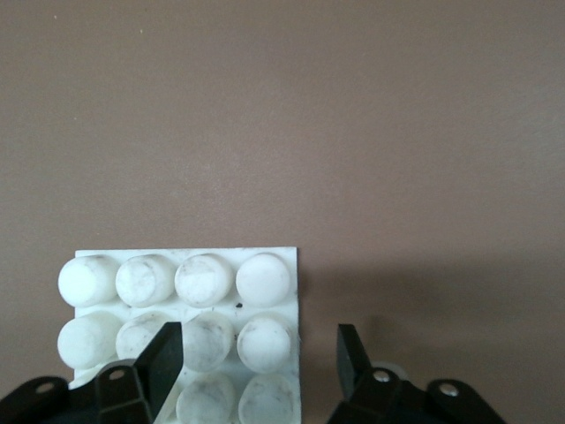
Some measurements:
Check whether the distance from the camera to point <32, 57> is below 10 centimeters. (Y/N)
N
What's the spatial distance between point <15, 173> and point <23, 329>?
9.7 centimeters
Is point <23, 329> nearer than 50 centimeters to the camera or not? (Y/N)
Y
Could you estimate how far point <536, 170> is from the camera?
18.3 centimeters
How far is point <322, 91> from me, looking through this camera?
19.9 centimeters
Tell me the distance from the viewpoint to point <244, 379>.
18.4 centimeters
Please tell me the depth of point <15, 173> as seen from the camera.
21.6 centimeters
